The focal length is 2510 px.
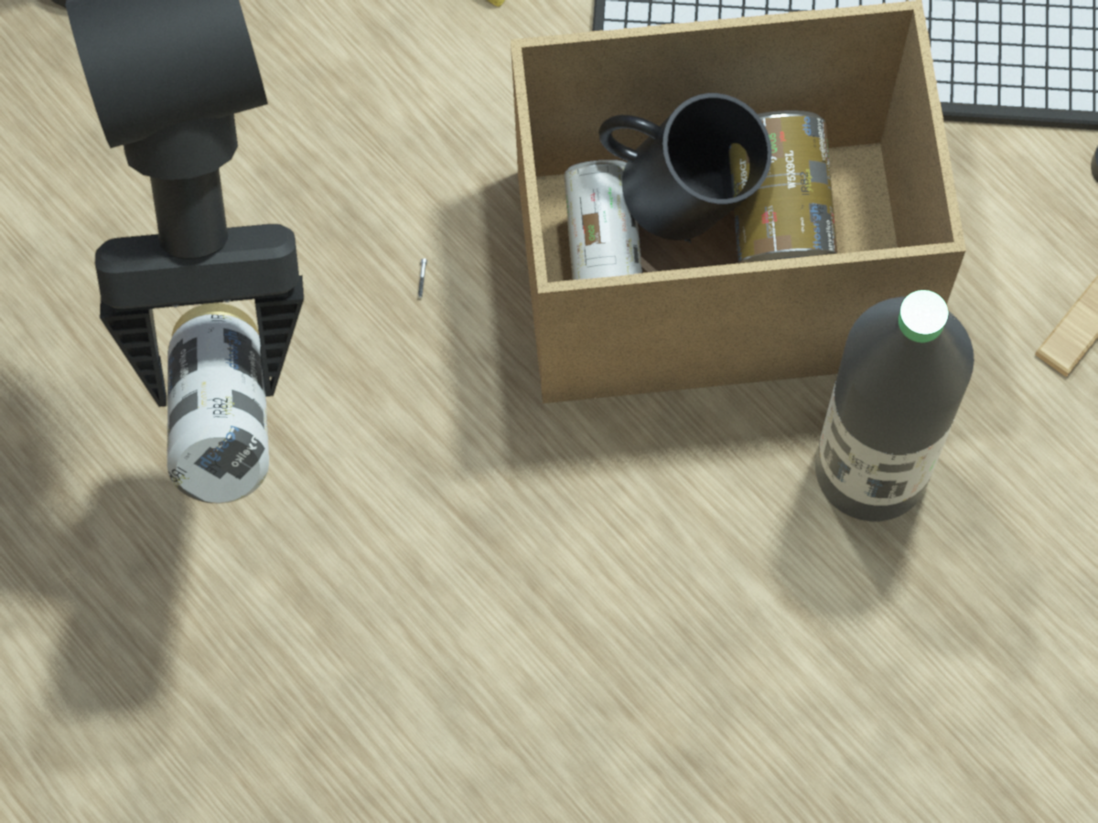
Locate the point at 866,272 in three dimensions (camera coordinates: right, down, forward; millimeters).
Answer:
(223, -98, 1766)

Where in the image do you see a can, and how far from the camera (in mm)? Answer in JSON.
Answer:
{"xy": [787, 193], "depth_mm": 1841}

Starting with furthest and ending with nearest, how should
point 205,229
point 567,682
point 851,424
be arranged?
point 567,682
point 851,424
point 205,229

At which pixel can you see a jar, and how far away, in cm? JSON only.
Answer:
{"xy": [216, 405], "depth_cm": 166.0}

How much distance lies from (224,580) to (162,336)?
20.8 centimetres

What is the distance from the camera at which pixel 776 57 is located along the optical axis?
186.2cm

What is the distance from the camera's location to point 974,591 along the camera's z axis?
1.891 meters

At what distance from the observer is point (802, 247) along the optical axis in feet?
6.024

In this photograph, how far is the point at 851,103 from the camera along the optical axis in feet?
6.388

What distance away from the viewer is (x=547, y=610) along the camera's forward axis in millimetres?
1890

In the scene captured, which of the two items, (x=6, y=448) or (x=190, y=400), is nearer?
(x=190, y=400)

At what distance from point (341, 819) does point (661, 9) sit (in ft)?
2.315

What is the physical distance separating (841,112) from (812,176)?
130mm

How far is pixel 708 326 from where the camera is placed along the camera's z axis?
1.833 meters

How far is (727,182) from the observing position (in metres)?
1.902

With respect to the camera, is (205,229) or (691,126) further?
(691,126)

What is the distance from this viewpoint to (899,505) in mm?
1882

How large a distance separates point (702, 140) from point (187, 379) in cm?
45.6

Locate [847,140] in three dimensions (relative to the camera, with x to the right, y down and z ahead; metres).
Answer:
(0.239, -0.217, 2.007)
